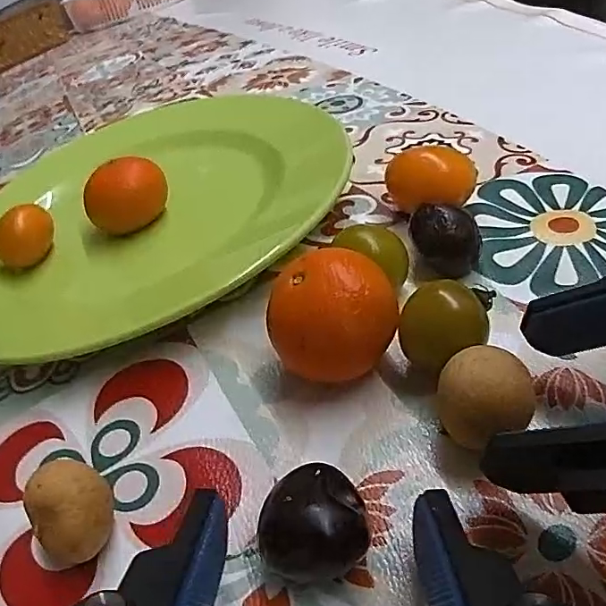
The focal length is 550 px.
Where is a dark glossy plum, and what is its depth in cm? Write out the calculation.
Location: (313, 522)
Endpoints: (313, 463), (313, 584)
Span in pixels = 584 - 463 = 121 px
Physical span ≈ 2.8 cm
Distance = focal length * physical span / span in pixels = 550 * 2.8 / 121 = 12.7 cm
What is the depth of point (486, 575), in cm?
8.6
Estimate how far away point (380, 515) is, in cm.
13.7
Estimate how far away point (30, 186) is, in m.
0.283
